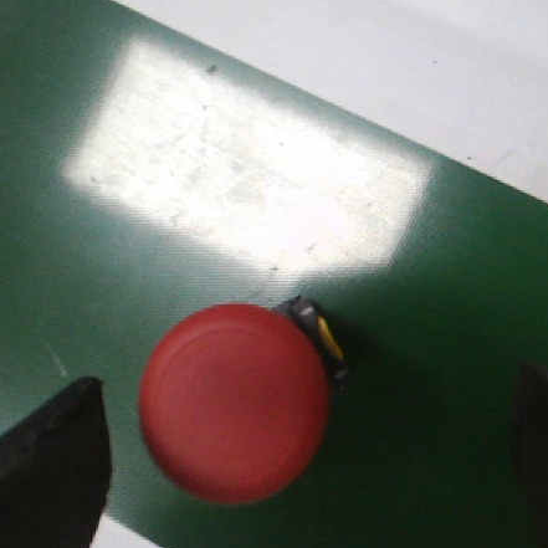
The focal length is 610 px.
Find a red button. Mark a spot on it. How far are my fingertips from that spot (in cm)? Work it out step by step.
Where the fingertips would meet: pixel (315, 418), depth ≈ 11.7 cm
Red button: pixel (235, 390), depth ≈ 10.9 cm
Forward = object depth - fingertip depth = 10.9 - 11.7 = -0.8 cm
Right of the fingertips ≈ -1.4 cm
Down from the fingertips ≈ -0.7 cm
Distance = √(forward² + right² + down²) = √((-0.8)² + (-1.4)² + (-0.7)²) = 1.8 cm
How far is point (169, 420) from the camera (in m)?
0.109
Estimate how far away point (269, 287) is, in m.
0.194
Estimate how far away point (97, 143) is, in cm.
20.2
